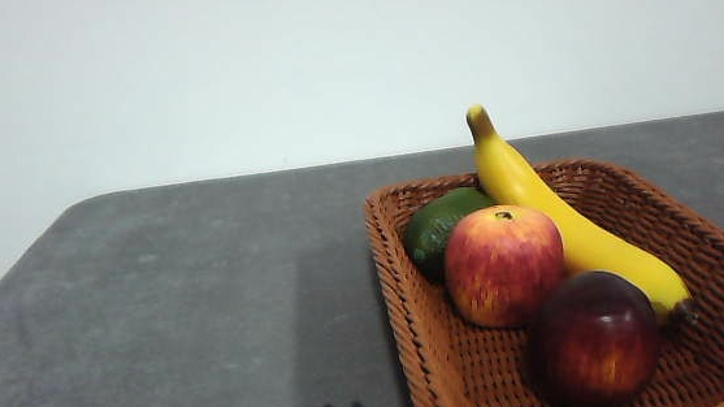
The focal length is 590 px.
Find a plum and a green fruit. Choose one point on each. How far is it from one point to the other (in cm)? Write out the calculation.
Plum: pixel (594, 336), depth ≈ 26.8 cm
Green fruit: pixel (438, 223), depth ≈ 39.9 cm
Offset in the image plane ≈ 8.1 cm
Depth offset = 39.9 - 26.8 = 13.1 cm
Total distance = √(offset in the image plane² + depth offset²) = √(8.1² + 13.1²) = 15.4 cm
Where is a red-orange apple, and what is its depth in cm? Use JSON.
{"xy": [503, 264], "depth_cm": 32.9}
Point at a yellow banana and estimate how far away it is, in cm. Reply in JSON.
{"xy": [568, 221], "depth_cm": 38.2}
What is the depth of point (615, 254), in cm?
34.7
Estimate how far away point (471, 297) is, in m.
0.346
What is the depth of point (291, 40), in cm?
66.4
